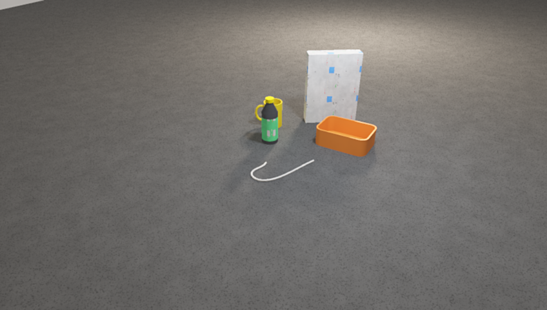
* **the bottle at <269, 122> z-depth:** 136 cm
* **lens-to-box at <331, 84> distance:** 149 cm
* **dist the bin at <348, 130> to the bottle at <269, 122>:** 32 cm
